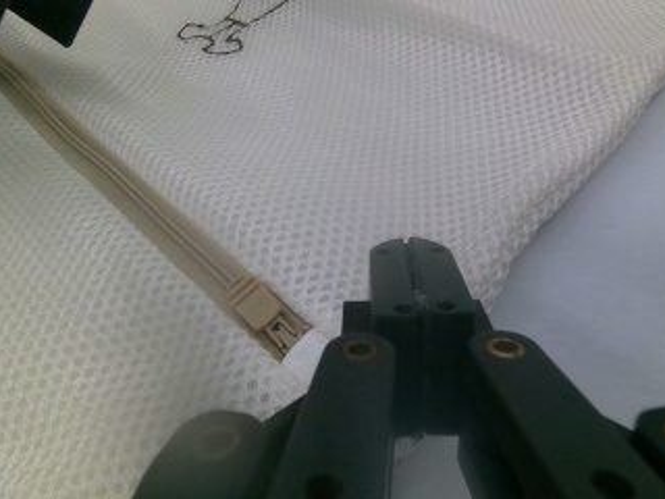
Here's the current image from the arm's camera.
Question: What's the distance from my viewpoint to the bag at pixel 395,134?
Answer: Its depth is about 173 millimeters.

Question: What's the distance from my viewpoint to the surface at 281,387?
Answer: Its depth is about 93 millimeters.

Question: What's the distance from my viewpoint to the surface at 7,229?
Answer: Its depth is about 143 millimeters.

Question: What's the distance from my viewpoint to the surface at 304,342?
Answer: Its depth is about 100 millimeters.

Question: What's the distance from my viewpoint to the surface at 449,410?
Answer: Its depth is about 76 millimeters.

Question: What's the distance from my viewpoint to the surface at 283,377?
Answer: Its depth is about 94 millimeters.

